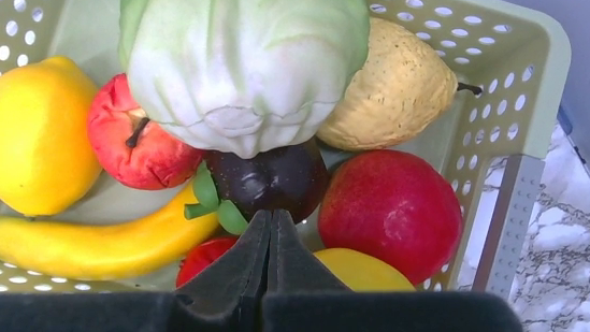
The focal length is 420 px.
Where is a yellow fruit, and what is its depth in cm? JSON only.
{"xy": [36, 159], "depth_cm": 21.5}
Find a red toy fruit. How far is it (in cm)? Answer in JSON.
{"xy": [389, 207], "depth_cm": 19.8}
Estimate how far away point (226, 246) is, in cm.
22.2
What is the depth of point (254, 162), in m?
0.198
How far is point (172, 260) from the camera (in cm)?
23.5
